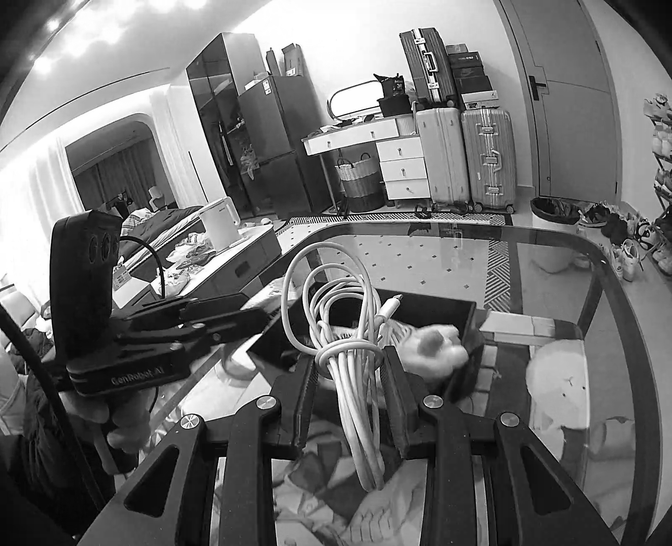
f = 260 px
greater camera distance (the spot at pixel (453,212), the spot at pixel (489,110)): spot at pixel (453,212)
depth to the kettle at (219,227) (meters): 1.06
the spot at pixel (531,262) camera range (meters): 0.35
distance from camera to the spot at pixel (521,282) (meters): 0.32
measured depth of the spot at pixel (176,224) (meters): 1.66
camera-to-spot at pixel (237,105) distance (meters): 1.98
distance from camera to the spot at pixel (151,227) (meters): 1.61
